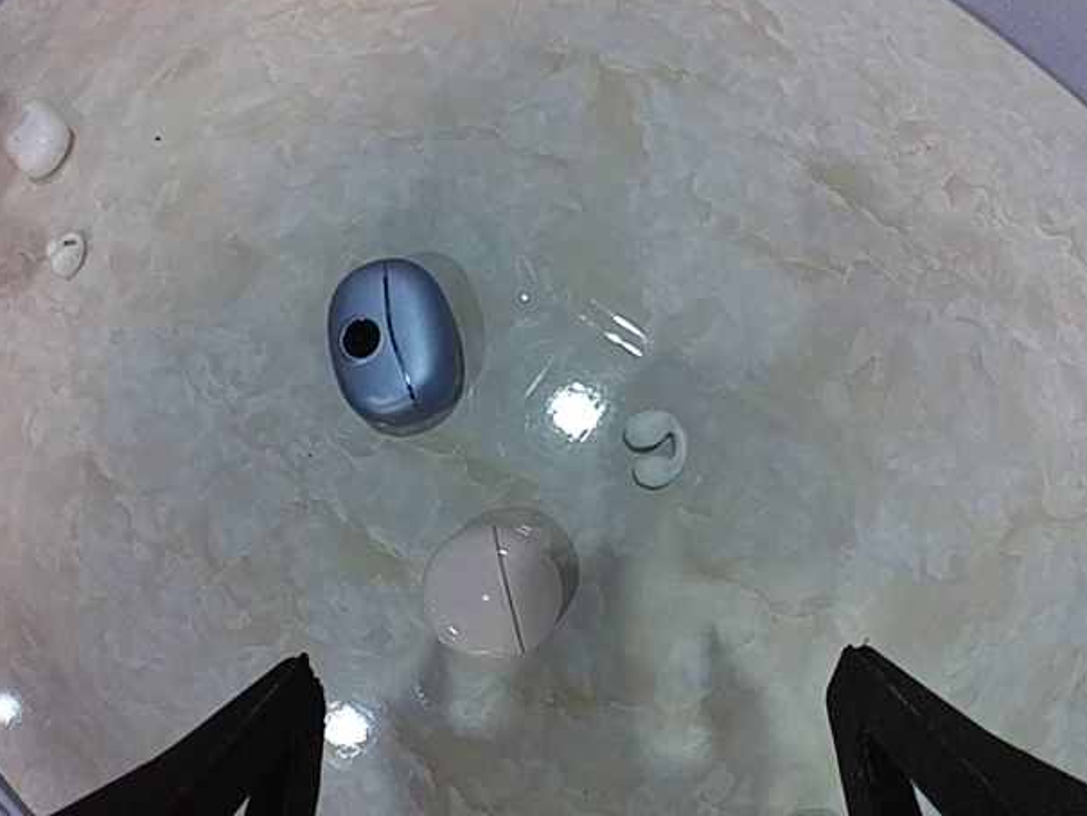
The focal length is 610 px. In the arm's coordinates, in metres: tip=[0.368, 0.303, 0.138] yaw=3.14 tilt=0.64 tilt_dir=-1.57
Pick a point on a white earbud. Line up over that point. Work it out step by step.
White earbud: at (649, 428)
Where the gripper would land: (576, 595)
Offset right in the picture ≈ 0.028 m
Offset up in the picture ≈ 0.062 m
Picture right, in the arm's axes = (cos(yaw), sin(yaw)) = (cos(3.14), sin(3.14)) = (-1.000, 0.002)
Picture up, in the arm's axes = (-sin(yaw), cos(yaw)) = (-0.002, -1.000)
Move = offset right × picture right + offset up × picture up = 0.028 × (-1.000, 0.002) + 0.062 × (-0.002, -1.000) = (-0.028, -0.062) m
Goal = tip + move = (0.368, 0.303) + (-0.028, -0.062) = (0.340, 0.241) m
Distance to move = √((-0.028)² + (-0.062)²) = 0.068 m
Lined up to begin with (within 0.02 m)? 0.068 ≥ 0.02, so no
